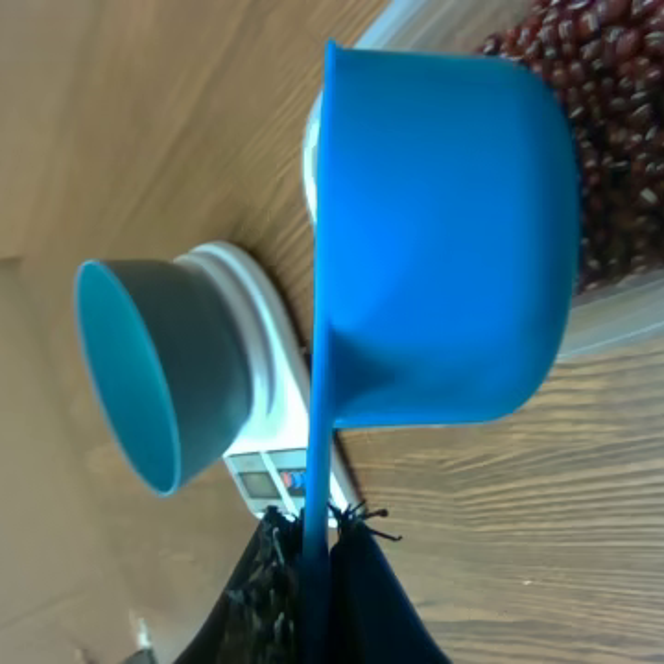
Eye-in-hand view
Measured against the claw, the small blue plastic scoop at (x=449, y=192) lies right.
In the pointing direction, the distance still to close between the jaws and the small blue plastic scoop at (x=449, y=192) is 3cm.
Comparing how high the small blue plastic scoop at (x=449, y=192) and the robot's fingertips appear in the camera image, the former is higher.
